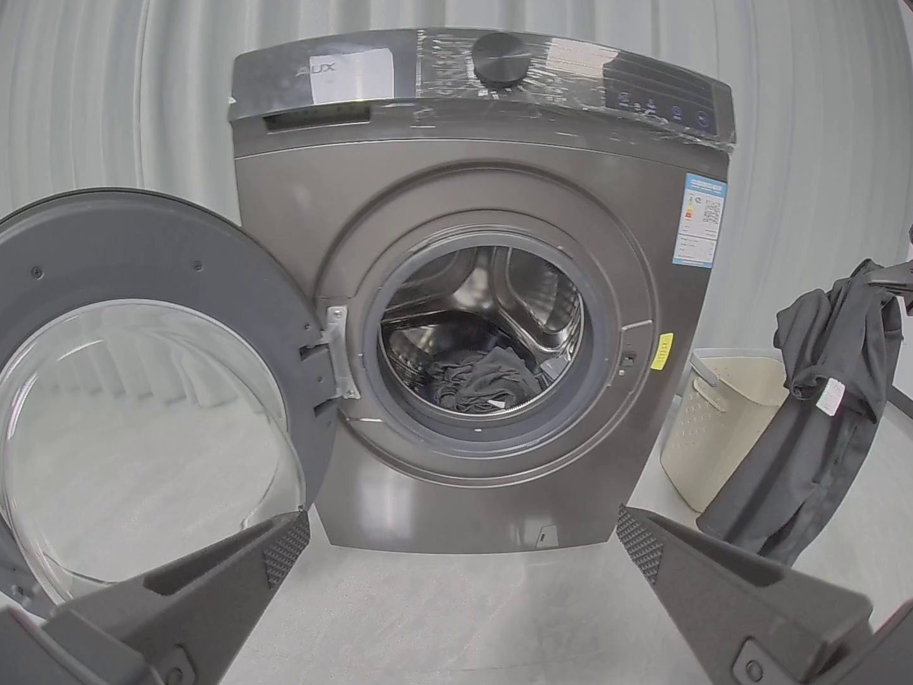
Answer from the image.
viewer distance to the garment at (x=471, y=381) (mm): 564
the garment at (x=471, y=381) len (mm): 197
